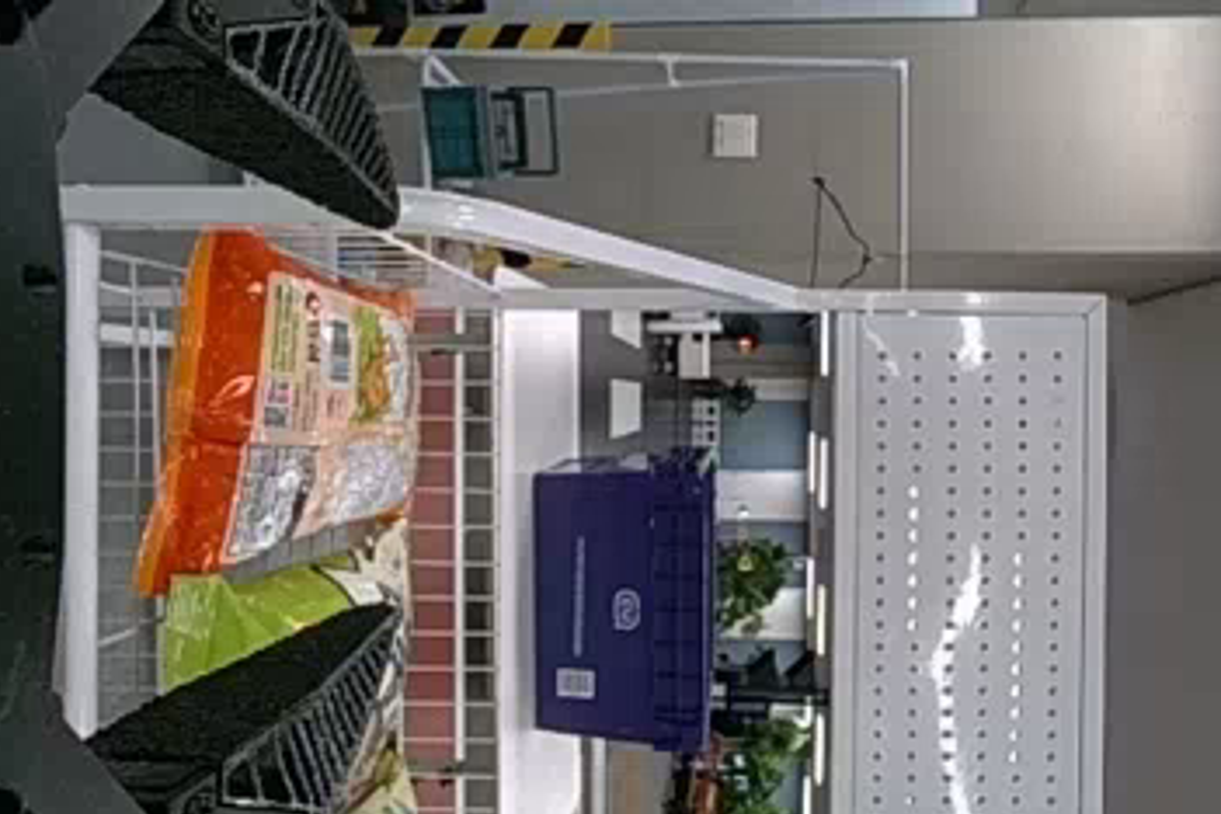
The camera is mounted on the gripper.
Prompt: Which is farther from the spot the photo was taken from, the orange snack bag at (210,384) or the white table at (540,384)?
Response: white table

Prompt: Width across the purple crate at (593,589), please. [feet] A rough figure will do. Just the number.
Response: 1

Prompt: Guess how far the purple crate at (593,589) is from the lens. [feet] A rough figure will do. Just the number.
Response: 5

